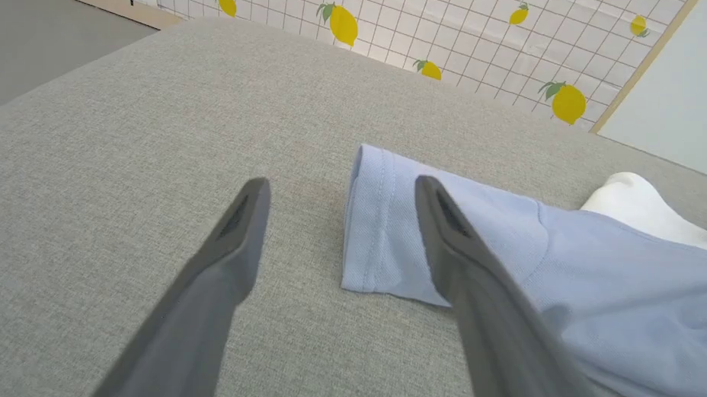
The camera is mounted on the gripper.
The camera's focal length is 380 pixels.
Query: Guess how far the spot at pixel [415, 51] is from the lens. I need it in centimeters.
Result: The camera sees the spot at pixel [415, 51] at a depth of 90.7 centimeters.
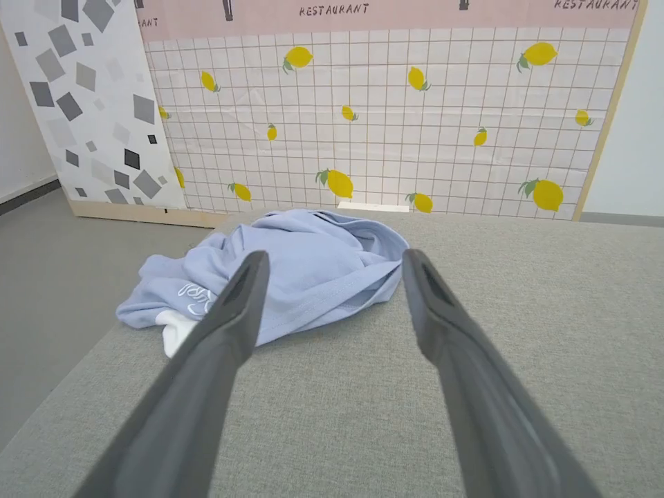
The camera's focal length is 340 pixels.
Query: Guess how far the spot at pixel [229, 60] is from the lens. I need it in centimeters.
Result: The camera sees the spot at pixel [229, 60] at a depth of 89.3 centimeters.
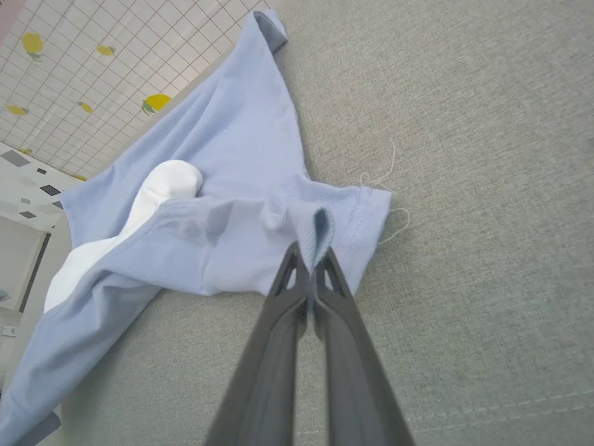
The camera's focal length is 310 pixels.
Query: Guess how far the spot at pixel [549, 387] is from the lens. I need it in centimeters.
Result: The camera sees the spot at pixel [549, 387] at a depth of 11.4 centimeters.
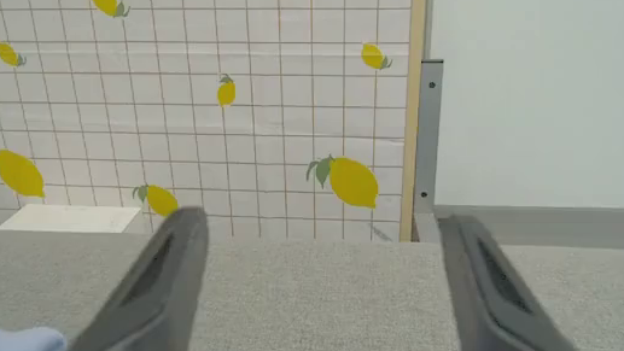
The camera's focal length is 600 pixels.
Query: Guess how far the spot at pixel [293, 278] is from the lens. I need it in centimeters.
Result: The camera sees the spot at pixel [293, 278] at a depth of 41.8 centimeters.
